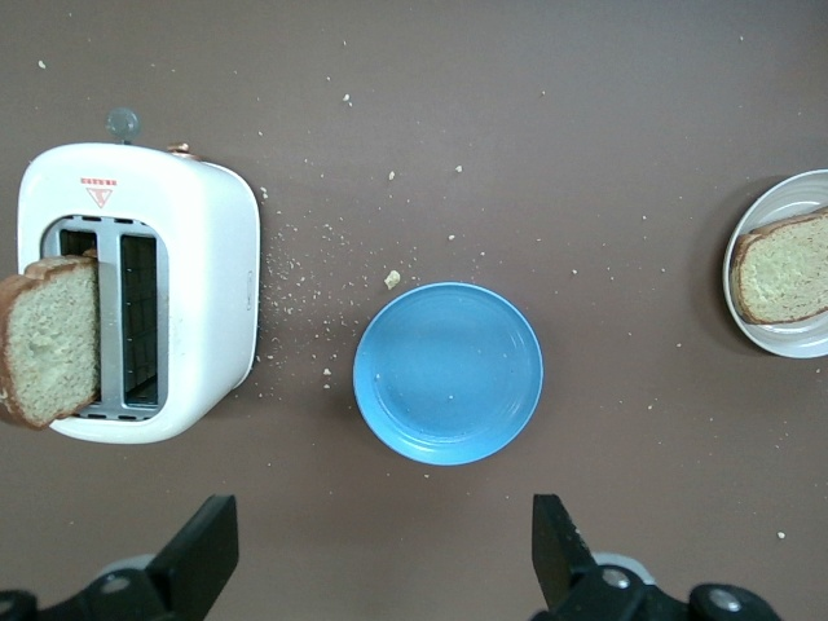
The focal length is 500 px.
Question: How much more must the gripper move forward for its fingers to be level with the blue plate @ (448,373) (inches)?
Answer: 14.8in

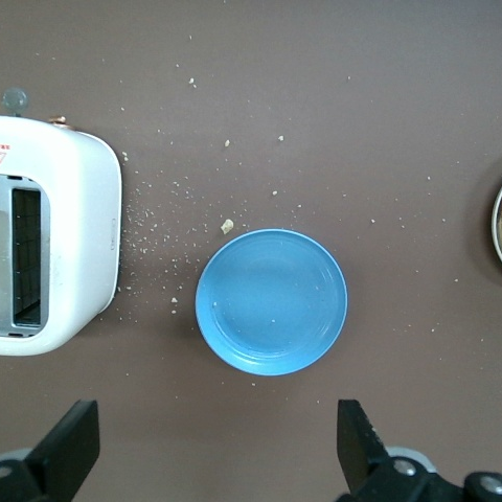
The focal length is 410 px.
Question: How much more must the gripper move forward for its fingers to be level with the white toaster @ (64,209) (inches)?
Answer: 8.1in

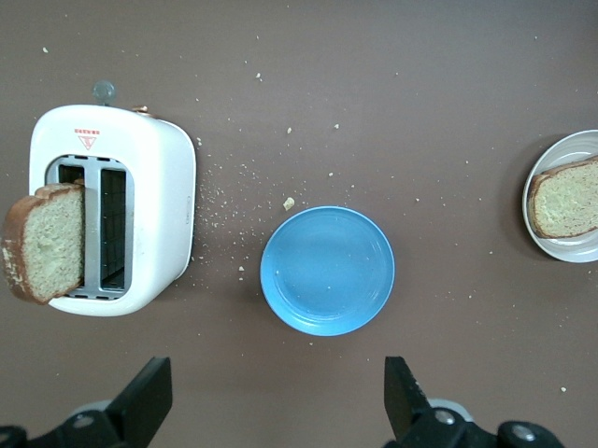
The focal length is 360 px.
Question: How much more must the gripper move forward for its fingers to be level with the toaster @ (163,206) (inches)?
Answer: 9.2in

